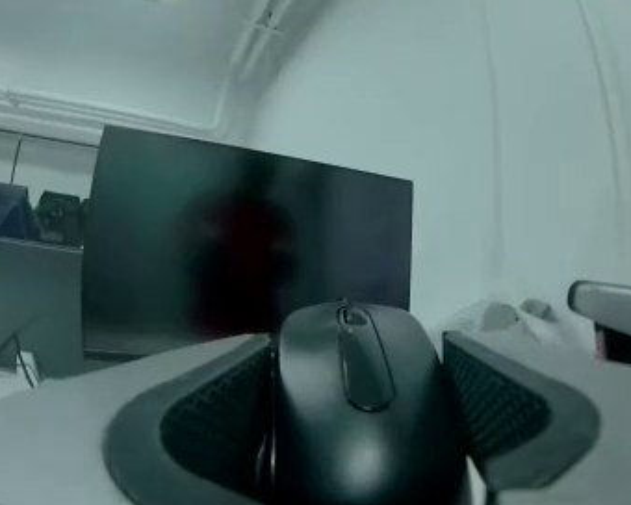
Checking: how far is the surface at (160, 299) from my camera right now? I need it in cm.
43.1 centimeters.
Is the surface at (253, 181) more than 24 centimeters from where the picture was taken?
Yes.
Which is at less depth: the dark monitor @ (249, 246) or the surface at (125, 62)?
The dark monitor @ (249, 246).
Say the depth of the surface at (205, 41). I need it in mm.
2510 millimeters.
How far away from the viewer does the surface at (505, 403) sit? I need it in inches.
2.8 inches.
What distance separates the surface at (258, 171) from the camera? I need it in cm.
47.7 centimeters.
